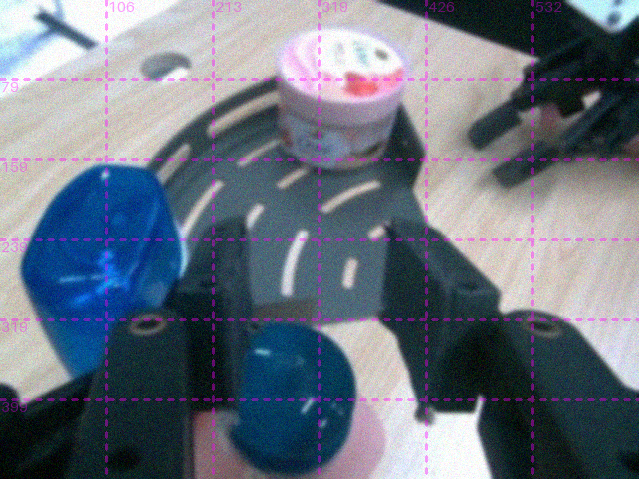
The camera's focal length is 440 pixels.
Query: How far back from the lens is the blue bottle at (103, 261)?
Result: ~101 mm
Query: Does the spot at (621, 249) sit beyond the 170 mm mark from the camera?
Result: yes
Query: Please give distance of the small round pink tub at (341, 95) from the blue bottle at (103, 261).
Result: ~233 mm
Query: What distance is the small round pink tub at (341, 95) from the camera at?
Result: ~299 mm
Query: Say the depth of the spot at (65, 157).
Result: ~341 mm
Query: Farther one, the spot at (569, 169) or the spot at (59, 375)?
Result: the spot at (569, 169)
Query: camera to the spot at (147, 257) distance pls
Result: ~104 mm
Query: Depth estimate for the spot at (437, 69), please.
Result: ~454 mm
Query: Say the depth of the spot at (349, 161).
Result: ~339 mm
